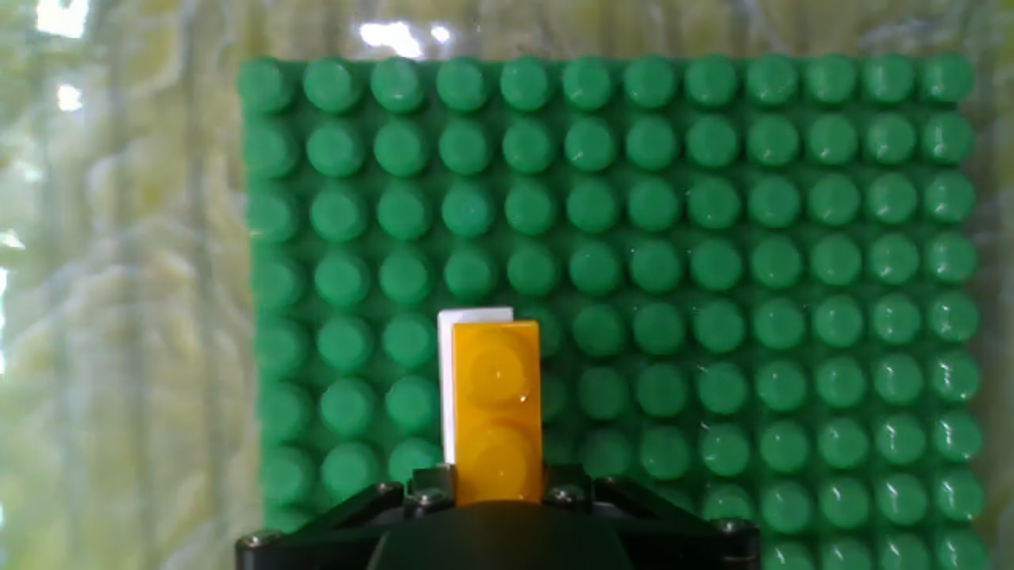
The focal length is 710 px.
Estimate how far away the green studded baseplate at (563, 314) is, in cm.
36.5
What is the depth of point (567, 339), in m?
0.36
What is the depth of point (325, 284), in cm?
34.8
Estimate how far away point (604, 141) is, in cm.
35.7
